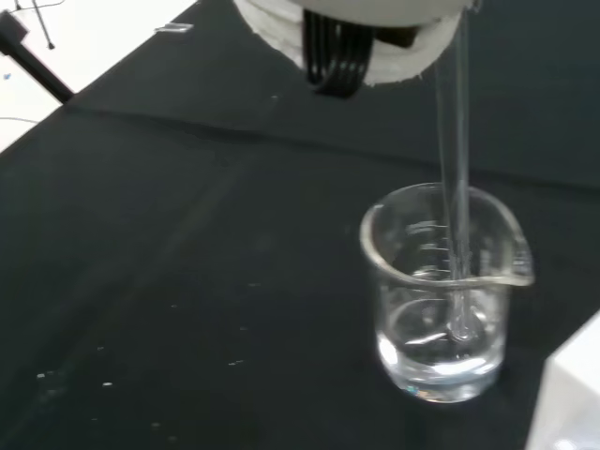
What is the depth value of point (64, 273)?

Around 420 mm

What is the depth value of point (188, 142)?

Around 522 mm

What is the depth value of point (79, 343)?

Around 370 mm

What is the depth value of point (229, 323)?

Around 363 mm

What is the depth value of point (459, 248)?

Around 300 mm

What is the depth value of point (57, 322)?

Around 386 mm

